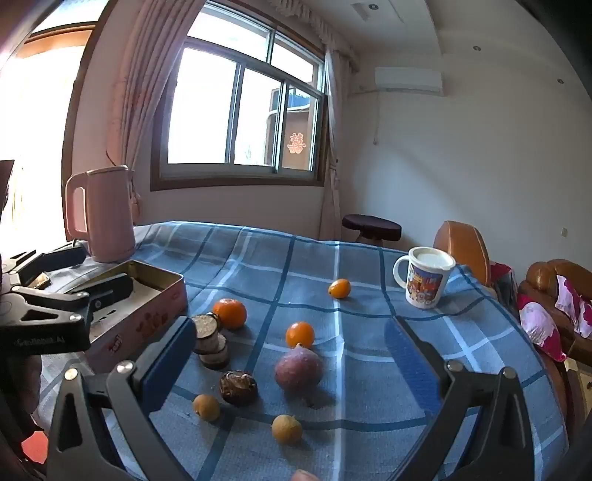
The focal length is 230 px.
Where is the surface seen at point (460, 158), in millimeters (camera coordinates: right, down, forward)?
(1767, -973, 1682)

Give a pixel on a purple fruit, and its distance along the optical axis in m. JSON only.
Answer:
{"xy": [299, 368], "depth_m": 0.186}

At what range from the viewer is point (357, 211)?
263.9 cm

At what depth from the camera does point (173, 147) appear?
118.9 cm

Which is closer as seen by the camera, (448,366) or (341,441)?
(448,366)

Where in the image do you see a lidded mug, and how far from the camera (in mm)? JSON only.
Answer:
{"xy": [426, 278], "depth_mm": 347}

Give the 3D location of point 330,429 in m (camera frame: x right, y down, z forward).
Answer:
(0.038, 0.162, 0.159)

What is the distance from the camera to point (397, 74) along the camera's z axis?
168.5 centimetres

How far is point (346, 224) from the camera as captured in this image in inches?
85.78

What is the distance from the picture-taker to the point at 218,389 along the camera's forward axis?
0.20m

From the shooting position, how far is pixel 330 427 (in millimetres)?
161

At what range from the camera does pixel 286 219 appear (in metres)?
2.17

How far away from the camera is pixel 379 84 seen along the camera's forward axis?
1869 millimetres

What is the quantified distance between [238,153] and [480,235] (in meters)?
1.84

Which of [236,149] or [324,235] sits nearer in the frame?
[236,149]

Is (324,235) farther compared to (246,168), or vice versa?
(324,235)

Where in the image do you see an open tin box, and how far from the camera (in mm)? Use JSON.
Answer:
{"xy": [148, 318], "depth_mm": 243}

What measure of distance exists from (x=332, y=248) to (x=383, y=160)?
2.27 meters

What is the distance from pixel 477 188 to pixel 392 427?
249.4 cm

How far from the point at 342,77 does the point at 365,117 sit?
1.840 feet
